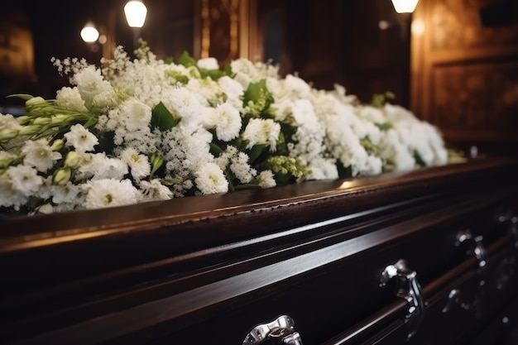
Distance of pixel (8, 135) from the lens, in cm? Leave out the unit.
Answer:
109.1
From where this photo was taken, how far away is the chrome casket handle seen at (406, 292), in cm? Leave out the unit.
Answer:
130.2
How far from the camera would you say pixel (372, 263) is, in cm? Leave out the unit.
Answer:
128.2
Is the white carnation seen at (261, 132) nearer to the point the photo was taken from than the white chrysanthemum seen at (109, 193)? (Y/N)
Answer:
N
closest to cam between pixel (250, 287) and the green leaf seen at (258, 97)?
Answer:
pixel (250, 287)
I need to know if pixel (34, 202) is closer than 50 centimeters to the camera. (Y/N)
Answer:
N
